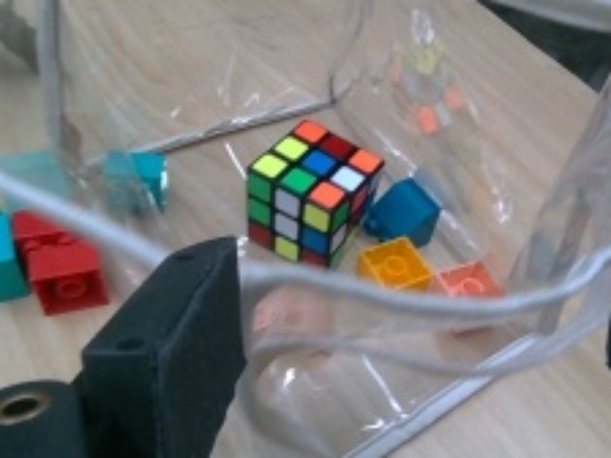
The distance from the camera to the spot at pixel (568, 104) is 19.6 inches.
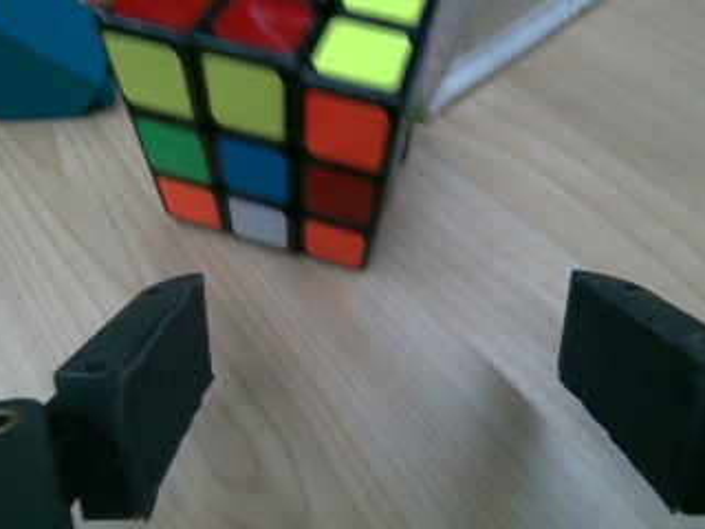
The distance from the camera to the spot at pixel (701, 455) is 2.5 inches.
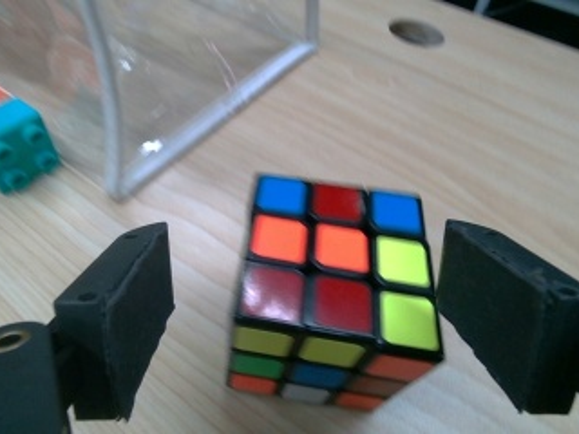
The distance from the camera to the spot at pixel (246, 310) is 4.0 inches.
